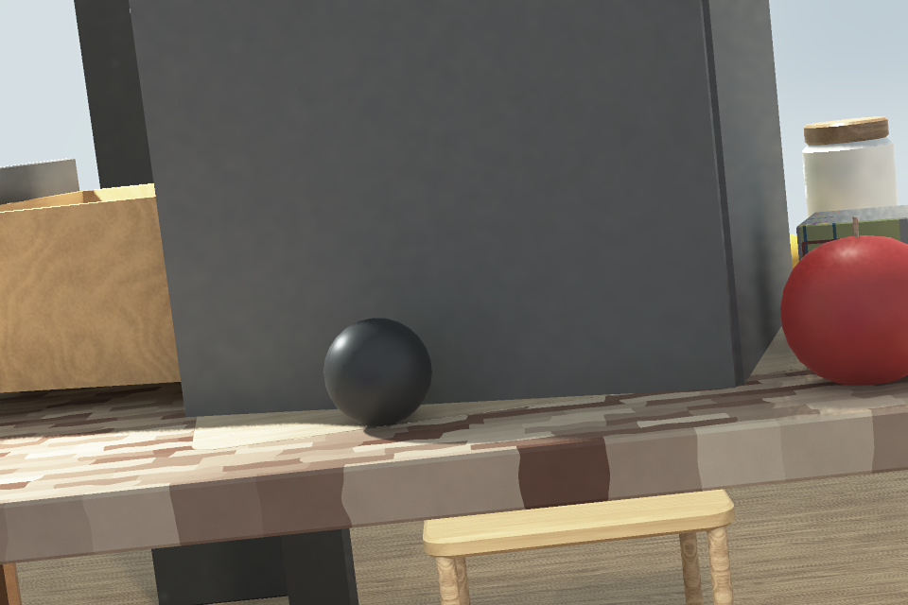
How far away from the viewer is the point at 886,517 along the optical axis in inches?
145.77

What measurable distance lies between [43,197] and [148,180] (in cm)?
235.2

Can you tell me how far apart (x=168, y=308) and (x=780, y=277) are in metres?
0.388

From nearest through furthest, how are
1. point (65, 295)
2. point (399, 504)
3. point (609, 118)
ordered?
point (399, 504) < point (609, 118) < point (65, 295)

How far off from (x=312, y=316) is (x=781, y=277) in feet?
1.055

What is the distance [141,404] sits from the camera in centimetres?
100.7

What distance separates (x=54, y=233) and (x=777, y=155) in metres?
0.467

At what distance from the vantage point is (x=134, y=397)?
103.5 cm

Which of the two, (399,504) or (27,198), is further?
(27,198)

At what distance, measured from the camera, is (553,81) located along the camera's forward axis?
2.776 feet

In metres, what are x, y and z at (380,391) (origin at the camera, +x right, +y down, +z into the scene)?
(-0.037, 0.045, 0.820)

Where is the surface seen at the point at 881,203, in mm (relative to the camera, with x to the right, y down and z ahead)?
(317, -73, 1195)

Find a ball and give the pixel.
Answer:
(377, 371)

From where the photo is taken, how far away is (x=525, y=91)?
0.851 m

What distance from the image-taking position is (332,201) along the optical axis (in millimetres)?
894

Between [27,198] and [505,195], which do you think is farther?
[27,198]

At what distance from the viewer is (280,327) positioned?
3.001ft

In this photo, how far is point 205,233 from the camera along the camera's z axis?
920 mm
